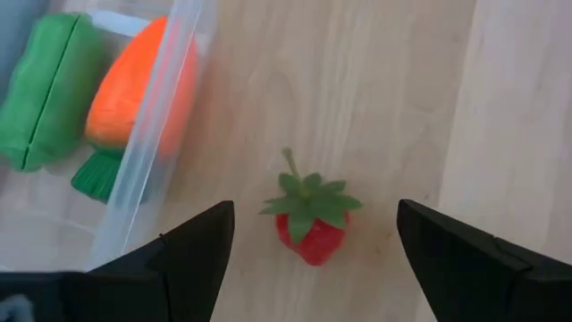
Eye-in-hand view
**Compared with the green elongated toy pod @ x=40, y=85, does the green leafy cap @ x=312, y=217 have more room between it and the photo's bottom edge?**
no

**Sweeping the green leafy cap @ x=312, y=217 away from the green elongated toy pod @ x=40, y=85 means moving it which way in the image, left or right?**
right

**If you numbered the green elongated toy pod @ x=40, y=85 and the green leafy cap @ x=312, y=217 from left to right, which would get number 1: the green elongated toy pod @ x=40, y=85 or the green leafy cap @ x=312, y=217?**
the green elongated toy pod

